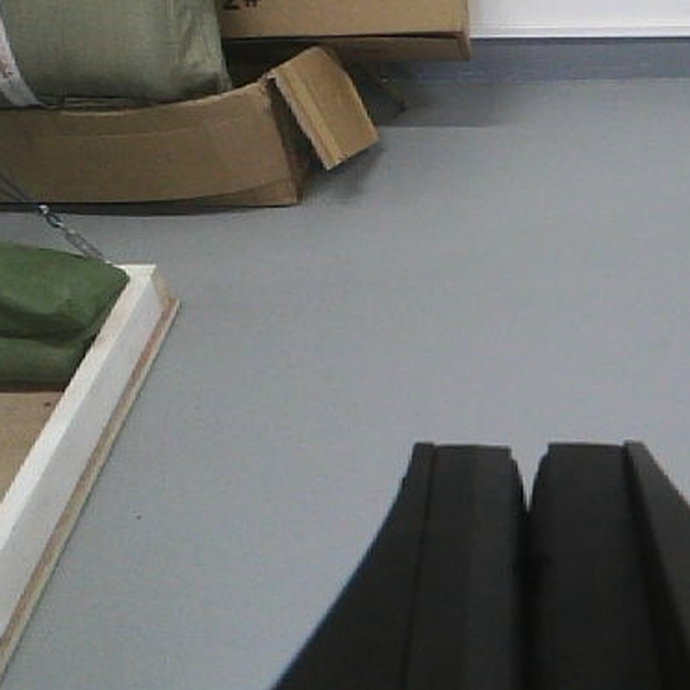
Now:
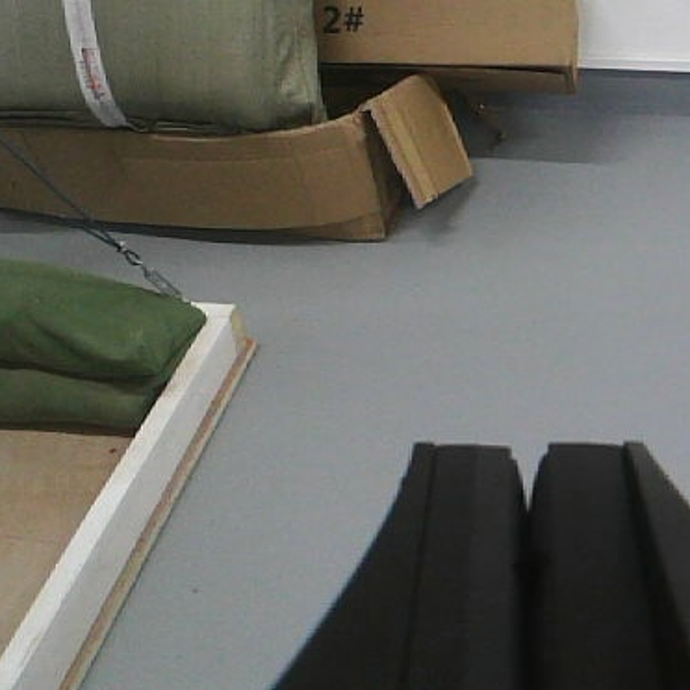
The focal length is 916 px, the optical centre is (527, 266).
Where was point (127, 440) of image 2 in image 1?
[59, 393]
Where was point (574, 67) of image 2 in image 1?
[466, 34]
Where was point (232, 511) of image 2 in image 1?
[168, 447]
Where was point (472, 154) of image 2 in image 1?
[377, 122]
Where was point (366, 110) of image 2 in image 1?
[270, 78]
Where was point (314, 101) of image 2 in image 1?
[219, 70]
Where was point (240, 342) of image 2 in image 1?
[163, 300]
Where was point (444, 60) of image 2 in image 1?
[341, 30]
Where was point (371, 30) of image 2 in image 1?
[270, 5]
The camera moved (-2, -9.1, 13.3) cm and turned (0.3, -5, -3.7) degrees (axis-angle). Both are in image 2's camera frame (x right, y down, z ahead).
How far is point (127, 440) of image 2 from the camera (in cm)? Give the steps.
In image 1: (59, 393)
Lens distortion: small
Corrected for the turn = (59, 393) rotated by (-0.3, 5, 3.7) degrees = (148, 366)
Shift in y = 366 - 440 = -74 px
Pixels from centre = 366 - 266 = 100 px
Depth = (focal length * move down - pixels from centre * move ahead) / shift = (916 * (-9.1) - 100 * 13.3) / (-74) = (-8335.6 - 1330) / (-74) = -9665.6 / (-74) = 130.6 cm
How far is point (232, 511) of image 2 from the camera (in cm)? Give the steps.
In image 1: (168, 447)
Lens distortion: small
Corrected for the turn = (168, 447) rotated by (-0.3, 5, 3.7) degrees = (246, 426)
Shift in y = 426 - 511 = -85 px
Pixels from centre = 426 - 266 = 160 px
Depth = (focal length * move down - pixels from centre * move ahead) / shift = (916 * (-9.1) - 160 * 13.3) / (-85) = (-8335.6 - 2128) / (-85) = -10463.6 / (-85) = 123.1 cm
